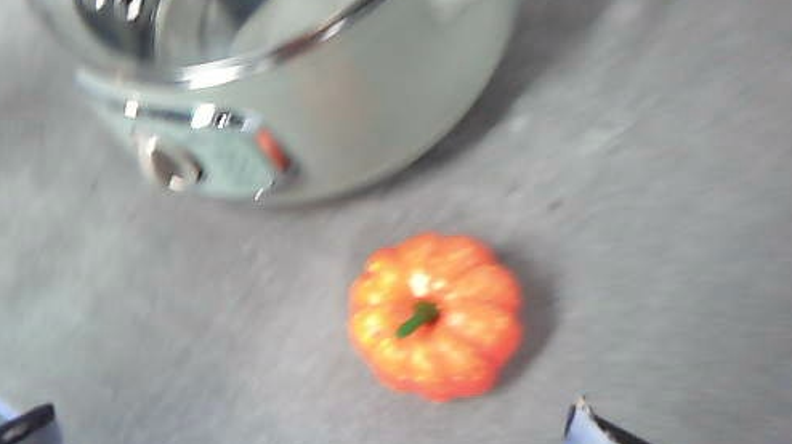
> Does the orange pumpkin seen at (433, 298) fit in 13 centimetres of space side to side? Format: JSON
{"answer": true}
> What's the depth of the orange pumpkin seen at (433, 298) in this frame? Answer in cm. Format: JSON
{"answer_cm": 33.1}
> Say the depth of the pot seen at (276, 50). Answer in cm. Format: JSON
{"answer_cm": 30.1}
